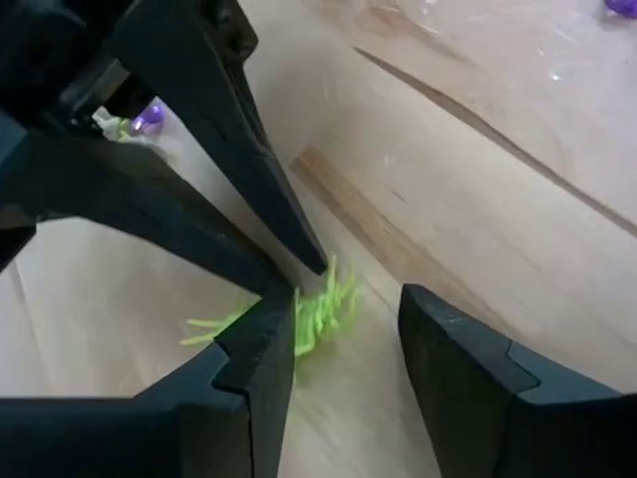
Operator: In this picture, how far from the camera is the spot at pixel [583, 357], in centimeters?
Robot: ~8.9 centimeters
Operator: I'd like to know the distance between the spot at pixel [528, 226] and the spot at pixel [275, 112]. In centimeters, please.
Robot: ~9.4 centimeters
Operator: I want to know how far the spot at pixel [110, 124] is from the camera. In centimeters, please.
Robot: ~19.2 centimeters
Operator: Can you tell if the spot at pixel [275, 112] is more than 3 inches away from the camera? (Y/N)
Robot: Y
